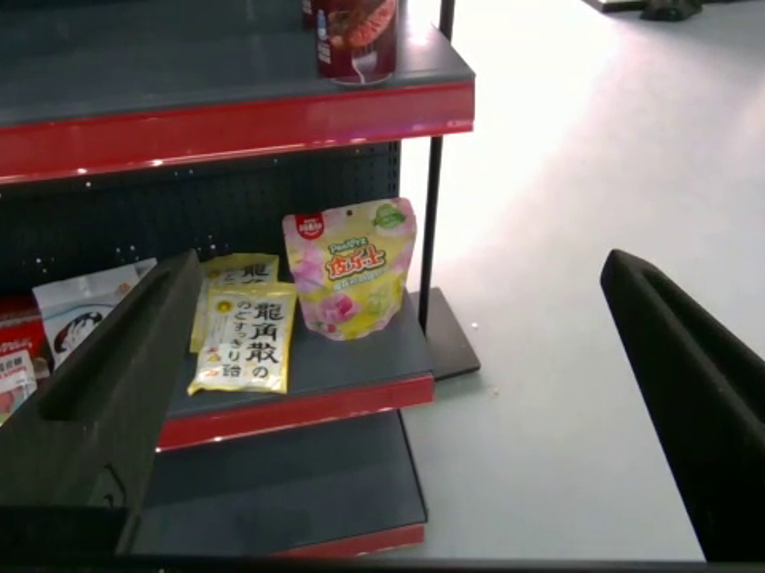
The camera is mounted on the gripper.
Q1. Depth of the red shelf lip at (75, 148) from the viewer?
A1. The depth is 0.402 metres.

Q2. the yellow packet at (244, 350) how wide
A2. I'd put it at 0.119 metres.

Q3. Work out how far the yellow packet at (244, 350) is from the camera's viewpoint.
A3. Somewhere near 0.752 metres.

